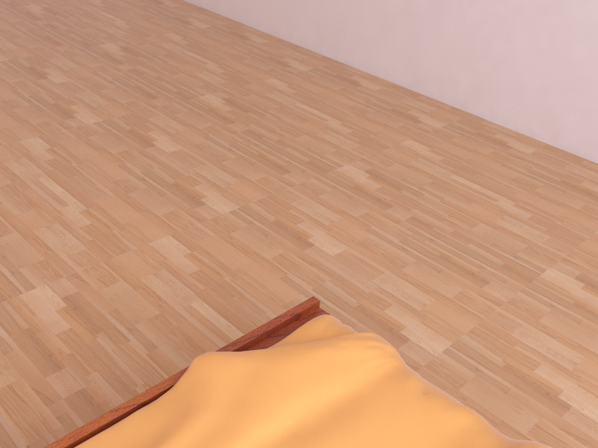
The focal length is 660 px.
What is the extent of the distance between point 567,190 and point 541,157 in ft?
0.87

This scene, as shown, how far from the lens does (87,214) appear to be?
78.7 inches

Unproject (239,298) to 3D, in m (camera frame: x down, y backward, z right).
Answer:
(0.19, -1.71, -0.15)

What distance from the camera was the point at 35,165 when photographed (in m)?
2.23

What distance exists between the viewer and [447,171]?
7.89ft

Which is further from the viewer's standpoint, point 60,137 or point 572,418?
point 60,137

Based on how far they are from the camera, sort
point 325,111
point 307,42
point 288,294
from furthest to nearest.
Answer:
point 307,42, point 325,111, point 288,294

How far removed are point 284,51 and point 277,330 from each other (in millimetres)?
2505

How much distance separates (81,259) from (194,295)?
1.13 ft

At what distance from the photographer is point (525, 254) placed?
1.97 meters

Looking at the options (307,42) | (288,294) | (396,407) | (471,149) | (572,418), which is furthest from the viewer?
(307,42)

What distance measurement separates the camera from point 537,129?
2.70 metres

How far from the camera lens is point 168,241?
6.24 feet

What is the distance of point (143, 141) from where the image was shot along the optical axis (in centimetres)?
244

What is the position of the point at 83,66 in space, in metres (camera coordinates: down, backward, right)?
(-0.71, -3.04, -0.97)

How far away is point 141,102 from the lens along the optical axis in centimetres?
274

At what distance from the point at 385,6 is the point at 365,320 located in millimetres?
1884

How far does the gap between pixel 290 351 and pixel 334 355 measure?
2.8 inches

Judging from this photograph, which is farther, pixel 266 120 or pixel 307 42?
pixel 307 42

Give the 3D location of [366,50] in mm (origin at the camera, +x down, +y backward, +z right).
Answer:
(-851, -3225, 330)

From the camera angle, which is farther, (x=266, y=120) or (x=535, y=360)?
(x=266, y=120)

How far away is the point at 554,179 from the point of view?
7.91 ft

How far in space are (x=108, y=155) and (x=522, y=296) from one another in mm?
1442
